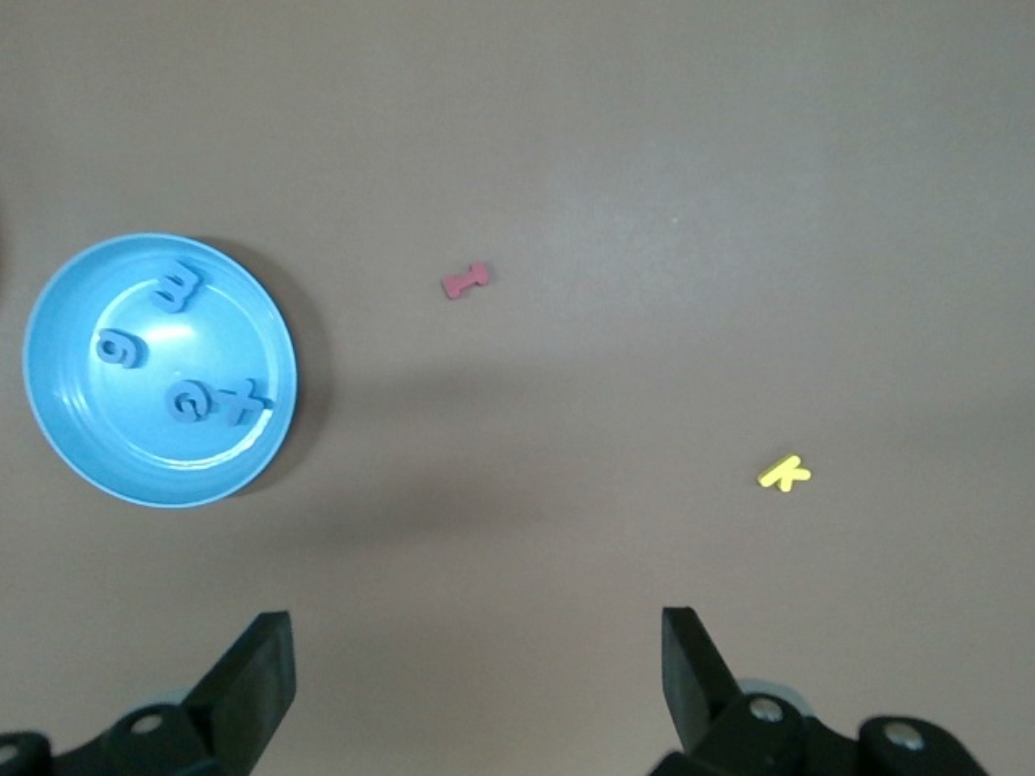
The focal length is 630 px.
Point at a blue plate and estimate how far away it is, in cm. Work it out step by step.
Position in the image: (164, 375)
Endpoints: (60, 270), (261, 471)
Apparent size = sqrt((261 - 60)^2 + (471 - 270)^2) = 284 px
True size: about 19.9 cm
Depth = focal length * true size / apparent size = 630 * 19.9 / 284 = 44.1 cm
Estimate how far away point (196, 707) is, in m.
0.113
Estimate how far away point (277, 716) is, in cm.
13.6
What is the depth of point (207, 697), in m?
0.113
